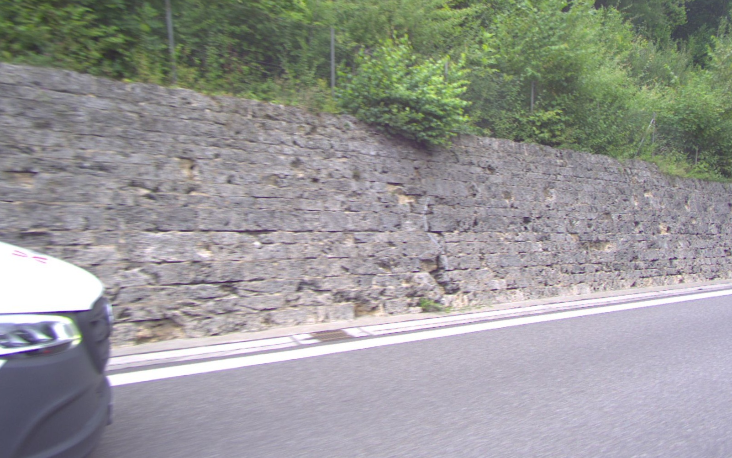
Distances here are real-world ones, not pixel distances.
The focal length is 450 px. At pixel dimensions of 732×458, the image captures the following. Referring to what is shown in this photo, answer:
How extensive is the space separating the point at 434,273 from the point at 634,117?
9.46 metres

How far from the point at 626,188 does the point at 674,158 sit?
387 cm

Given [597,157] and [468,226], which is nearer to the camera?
[468,226]

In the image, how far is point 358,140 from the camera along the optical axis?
24.1ft

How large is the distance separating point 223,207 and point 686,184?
44.5 ft

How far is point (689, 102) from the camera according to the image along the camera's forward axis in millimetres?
13485

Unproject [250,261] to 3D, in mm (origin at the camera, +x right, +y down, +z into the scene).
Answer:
(-1544, 416, 5971)

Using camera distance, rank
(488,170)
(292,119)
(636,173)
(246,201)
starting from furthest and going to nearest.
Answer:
(636,173)
(488,170)
(292,119)
(246,201)

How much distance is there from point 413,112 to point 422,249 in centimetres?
221

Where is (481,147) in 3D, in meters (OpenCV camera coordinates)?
(2.29, -1.54, 8.98)

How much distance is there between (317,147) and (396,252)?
6.65 feet

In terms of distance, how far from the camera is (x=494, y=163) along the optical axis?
9079 millimetres

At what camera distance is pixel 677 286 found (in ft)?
35.7

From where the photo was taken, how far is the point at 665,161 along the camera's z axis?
13.2 m

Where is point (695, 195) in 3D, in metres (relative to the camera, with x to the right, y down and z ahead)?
(9.76, -0.94, 13.63)

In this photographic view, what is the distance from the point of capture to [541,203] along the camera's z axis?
9.56 meters

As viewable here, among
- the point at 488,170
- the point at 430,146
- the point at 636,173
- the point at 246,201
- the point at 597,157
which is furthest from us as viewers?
the point at 636,173

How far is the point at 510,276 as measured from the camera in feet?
28.0

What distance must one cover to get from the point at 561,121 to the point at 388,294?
6.63 metres

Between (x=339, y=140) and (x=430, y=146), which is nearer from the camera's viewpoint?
(x=339, y=140)

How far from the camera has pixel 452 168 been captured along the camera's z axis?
331 inches

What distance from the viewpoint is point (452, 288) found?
7.77 metres

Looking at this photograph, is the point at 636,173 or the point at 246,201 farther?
the point at 636,173
